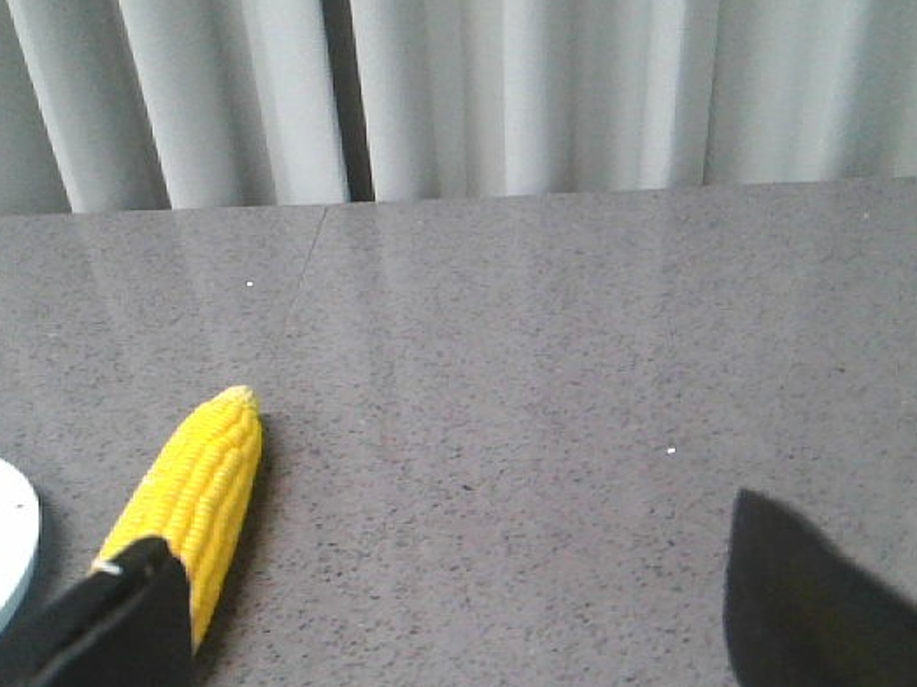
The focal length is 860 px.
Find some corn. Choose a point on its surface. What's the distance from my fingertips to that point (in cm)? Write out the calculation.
Where the fingertips would meet: at (468, 591), depth ≈ 11.7 cm
Corn: at (190, 502), depth ≈ 36.9 cm
Ahead = object depth - fingertip depth = 36.9 - 11.7 = 25.2 cm
Right of the fingertips ≈ -11.2 cm
Down from the fingertips ≈ 3.1 cm
Distance = √(ahead² + right² + down²) = √(25.2² + (-11.2)² + 3.1²) = 27.8 cm
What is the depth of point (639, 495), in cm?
41.9
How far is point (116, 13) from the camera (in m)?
0.689
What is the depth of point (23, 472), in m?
0.462
